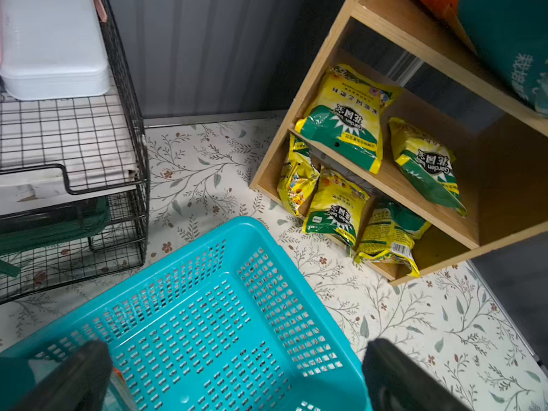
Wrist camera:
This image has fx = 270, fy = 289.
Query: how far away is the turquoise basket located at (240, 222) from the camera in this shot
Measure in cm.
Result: 36.4 centimetres
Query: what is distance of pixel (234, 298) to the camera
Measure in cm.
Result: 42.0 centimetres
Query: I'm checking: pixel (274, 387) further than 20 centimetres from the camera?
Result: yes
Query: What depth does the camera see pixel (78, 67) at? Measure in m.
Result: 0.218 metres
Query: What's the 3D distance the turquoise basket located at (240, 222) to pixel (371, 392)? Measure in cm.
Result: 28.0 centimetres
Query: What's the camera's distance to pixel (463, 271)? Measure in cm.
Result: 63.3 centimetres
